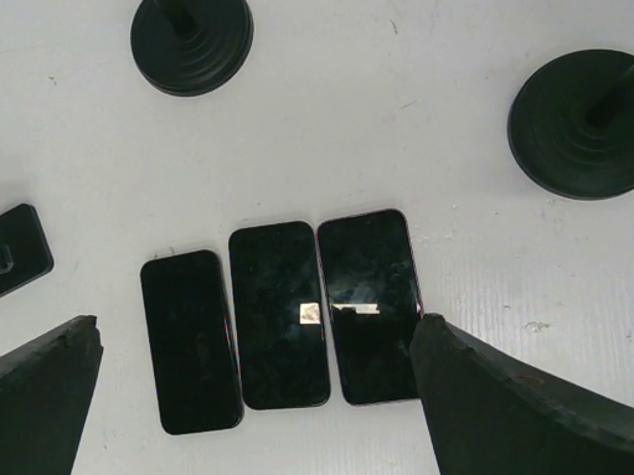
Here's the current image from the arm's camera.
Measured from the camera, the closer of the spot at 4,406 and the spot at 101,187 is the spot at 4,406.
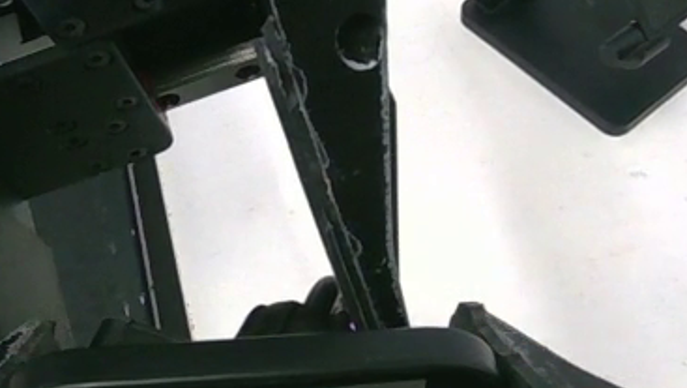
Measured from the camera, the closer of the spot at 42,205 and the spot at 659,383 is the spot at 659,383.
